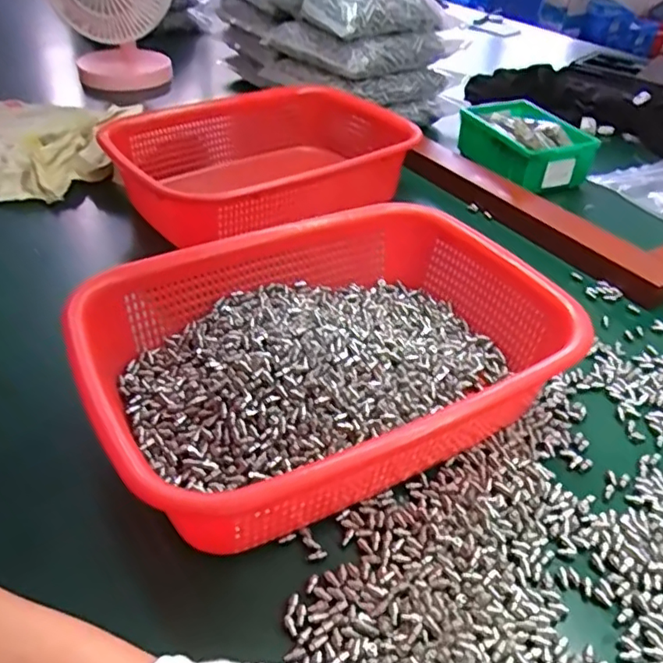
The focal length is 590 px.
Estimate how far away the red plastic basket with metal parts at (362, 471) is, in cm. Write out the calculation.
Edges: (116, 475), (552, 282)
True size ~ 30.8 cm
Apparent size = sqrt((552 - 116)**2 + (475 - 282)**2) = 477 px
Distance from the camera = focal length * true size / apparent size = 590 * 30.8 / 477 = 38.1 cm
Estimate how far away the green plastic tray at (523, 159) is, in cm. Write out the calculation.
Edges: (460, 110), (586, 176)
True size ~ 16.9 cm
Apparent size = sqrt((586 - 460)**2 + (176 - 110)**2) = 142 px
Distance from the camera = focal length * true size / apparent size = 590 * 16.9 / 142 = 70.2 cm
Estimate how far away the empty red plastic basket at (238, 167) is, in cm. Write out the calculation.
Edges: (126, 195), (418, 129)
True size ~ 31.5 cm
Apparent size = sqrt((418 - 126)**2 + (195 - 129)**2) = 299 px
Distance from the camera = focal length * true size / apparent size = 590 * 31.5 / 299 = 62.2 cm
